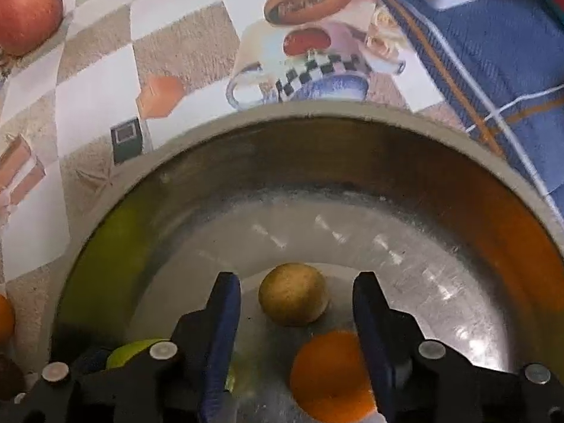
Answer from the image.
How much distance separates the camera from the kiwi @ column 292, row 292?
around 5.2 in
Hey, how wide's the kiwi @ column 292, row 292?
around 1.1 in
